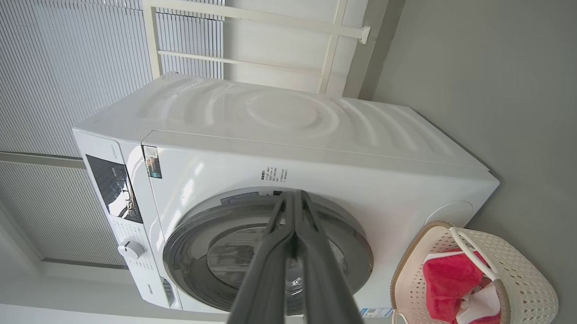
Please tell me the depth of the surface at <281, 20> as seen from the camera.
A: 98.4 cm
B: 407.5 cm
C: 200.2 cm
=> A
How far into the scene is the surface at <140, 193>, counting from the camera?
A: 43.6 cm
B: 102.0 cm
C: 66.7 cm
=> A
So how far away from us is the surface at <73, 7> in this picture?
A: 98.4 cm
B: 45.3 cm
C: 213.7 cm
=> A
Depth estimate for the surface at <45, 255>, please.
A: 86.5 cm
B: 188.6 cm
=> B
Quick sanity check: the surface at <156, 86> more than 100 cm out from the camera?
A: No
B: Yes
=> A
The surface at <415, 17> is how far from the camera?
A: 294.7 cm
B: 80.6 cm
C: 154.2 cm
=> B
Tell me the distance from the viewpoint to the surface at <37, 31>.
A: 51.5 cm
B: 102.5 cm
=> B
